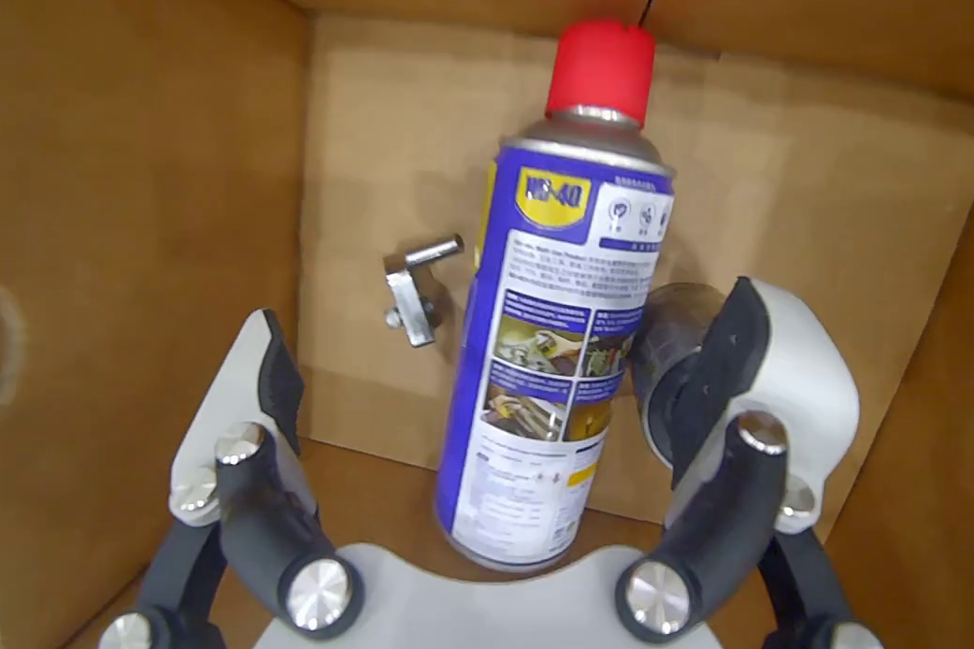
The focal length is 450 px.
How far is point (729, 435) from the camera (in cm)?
7.3
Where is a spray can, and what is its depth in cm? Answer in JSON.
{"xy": [561, 316], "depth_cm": 14.4}
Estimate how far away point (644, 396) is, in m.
0.151
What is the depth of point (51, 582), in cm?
12.3
